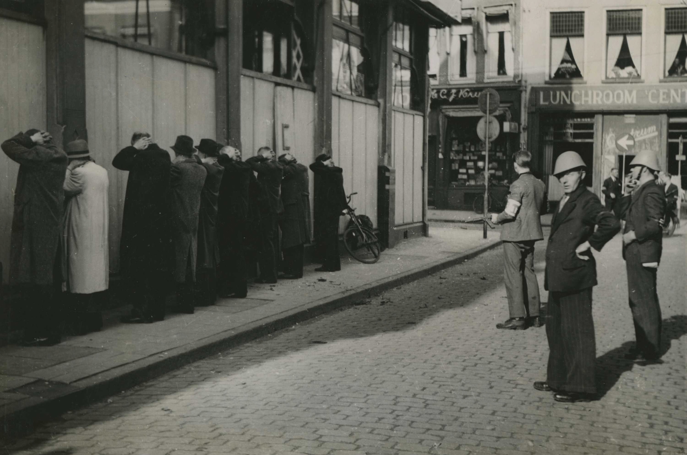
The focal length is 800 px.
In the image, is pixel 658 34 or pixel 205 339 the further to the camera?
pixel 658 34

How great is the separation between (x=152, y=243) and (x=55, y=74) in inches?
76.9

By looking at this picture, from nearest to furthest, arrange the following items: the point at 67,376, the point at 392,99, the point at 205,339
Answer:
the point at 67,376, the point at 205,339, the point at 392,99

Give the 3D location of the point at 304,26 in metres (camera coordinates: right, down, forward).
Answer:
(-0.66, -3.46, 13.74)

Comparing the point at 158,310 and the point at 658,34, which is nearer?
the point at 158,310

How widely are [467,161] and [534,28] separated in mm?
5672

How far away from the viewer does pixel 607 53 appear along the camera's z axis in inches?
1174

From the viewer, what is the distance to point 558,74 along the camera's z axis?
100.0 ft

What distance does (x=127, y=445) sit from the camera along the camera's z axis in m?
4.73

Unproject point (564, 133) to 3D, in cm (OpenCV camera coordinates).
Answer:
(848, -359, 3061)

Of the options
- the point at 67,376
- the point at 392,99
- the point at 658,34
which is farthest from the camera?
the point at 658,34

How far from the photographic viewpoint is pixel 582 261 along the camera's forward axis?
5832 mm

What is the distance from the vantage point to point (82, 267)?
24.1 ft

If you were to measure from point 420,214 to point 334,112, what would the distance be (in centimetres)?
543

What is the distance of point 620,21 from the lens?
97.0 feet

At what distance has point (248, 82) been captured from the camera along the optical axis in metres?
11.8

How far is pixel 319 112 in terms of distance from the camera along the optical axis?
14.1 meters

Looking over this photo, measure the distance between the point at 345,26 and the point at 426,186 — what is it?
5655 millimetres

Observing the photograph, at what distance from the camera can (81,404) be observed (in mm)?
5633

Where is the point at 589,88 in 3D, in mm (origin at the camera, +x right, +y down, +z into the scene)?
(9223, -5223, 29922)

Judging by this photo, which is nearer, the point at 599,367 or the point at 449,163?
the point at 599,367

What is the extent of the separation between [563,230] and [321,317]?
4.10 meters

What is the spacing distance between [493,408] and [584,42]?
27064 millimetres
